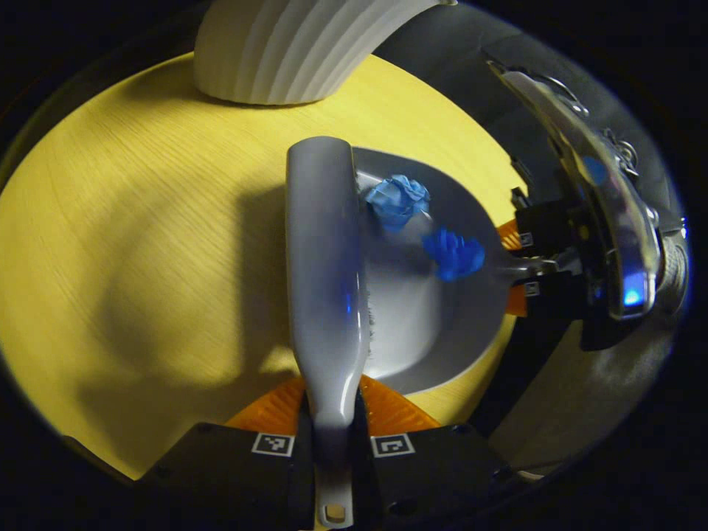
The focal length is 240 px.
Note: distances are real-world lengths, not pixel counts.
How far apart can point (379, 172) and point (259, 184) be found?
10.4 cm

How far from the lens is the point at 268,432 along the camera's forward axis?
6.4 centimetres

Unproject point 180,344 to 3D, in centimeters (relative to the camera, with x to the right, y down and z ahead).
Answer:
(-12.0, 6.3, 12.3)

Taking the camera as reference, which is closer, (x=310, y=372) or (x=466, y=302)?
(x=310, y=372)

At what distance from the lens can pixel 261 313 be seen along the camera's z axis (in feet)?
0.50

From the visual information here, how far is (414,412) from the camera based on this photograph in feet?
0.27

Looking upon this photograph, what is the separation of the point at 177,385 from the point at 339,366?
13.7 cm

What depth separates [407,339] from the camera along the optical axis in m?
0.19

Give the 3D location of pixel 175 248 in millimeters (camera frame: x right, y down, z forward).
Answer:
(-127, -14, 134)

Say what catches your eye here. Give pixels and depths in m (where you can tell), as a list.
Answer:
- paler wad (398, 199)
- broom (327, 251): 0.091 m
- dustpan (424, 325): 0.195 m
- darker wad (454, 253)

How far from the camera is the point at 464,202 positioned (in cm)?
19.8

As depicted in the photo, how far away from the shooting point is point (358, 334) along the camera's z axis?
0.290 feet

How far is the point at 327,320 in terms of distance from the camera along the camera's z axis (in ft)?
0.28

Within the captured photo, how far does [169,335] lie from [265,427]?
11.0cm

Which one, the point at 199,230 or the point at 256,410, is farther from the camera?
the point at 199,230

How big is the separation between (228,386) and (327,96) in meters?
0.34

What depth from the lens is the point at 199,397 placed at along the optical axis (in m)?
0.12

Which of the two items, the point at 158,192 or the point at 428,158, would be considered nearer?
the point at 158,192
